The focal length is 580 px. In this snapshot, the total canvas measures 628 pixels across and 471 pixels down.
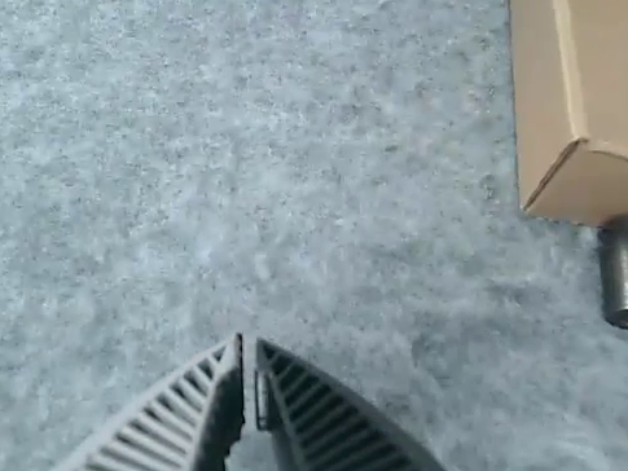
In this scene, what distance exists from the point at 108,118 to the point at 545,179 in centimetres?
15.7

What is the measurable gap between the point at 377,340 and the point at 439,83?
116 mm

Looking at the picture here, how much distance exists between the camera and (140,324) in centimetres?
18.0

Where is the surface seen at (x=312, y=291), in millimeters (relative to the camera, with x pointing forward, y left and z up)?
(189, 0, -18)

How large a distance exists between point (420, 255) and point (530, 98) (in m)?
0.075

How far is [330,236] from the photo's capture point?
0.200m

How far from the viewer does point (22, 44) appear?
9.20 inches

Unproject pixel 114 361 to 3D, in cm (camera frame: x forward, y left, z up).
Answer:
(17.4, 6.0, -3.8)

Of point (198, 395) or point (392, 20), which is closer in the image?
point (198, 395)

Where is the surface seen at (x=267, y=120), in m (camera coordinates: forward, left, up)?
(0.223, 0.018, 0.043)

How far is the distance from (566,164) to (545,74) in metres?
0.041

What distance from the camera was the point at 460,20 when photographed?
10.32 inches

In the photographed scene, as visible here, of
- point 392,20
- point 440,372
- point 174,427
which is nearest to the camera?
point 174,427

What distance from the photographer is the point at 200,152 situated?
0.699 feet

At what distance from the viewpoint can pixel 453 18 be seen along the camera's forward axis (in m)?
0.262

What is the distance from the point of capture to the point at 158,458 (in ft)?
0.293

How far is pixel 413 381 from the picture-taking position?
0.579ft

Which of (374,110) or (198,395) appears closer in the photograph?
(198,395)

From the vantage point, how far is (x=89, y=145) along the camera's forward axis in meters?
0.211

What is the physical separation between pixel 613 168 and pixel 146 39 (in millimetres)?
179

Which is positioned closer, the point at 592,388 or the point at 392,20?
the point at 592,388

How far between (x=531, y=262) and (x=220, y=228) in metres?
0.107

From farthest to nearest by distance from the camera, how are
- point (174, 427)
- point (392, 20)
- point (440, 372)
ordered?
point (392, 20), point (440, 372), point (174, 427)
